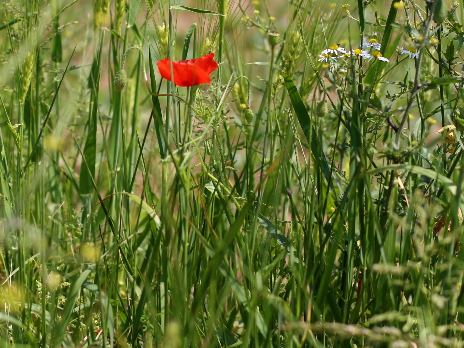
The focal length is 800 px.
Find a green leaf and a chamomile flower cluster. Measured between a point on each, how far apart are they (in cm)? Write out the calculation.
Green leaf: pixel (195, 10), depth ≈ 84.4 cm
Chamomile flower cluster: pixel (355, 52), depth ≈ 77.6 cm
Gap across the image ≈ 16.2 cm
Depth gap = 84.4 - 77.6 = 6.8 cm
Total distance = √(gap across the image² + depth gap²) = √(16.2² + 6.8²) = 17.6 cm
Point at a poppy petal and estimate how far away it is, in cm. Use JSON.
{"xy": [187, 70], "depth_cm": 77.6}
